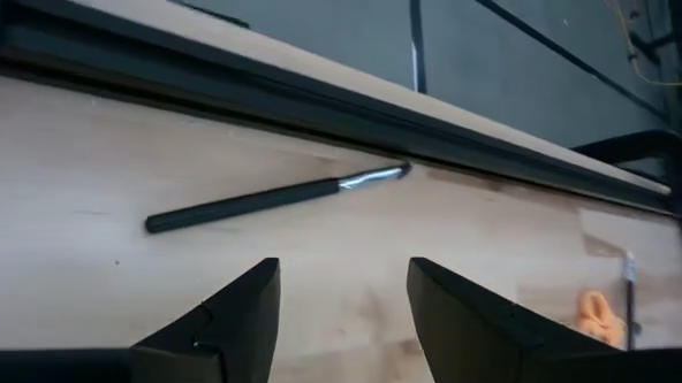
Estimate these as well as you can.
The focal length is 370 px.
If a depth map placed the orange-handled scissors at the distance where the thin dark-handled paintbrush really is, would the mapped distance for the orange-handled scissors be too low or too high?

too low

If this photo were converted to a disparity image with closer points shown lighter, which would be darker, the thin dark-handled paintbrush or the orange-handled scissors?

the orange-handled scissors

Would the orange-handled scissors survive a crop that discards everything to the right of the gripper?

no

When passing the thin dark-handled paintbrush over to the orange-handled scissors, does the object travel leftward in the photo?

no

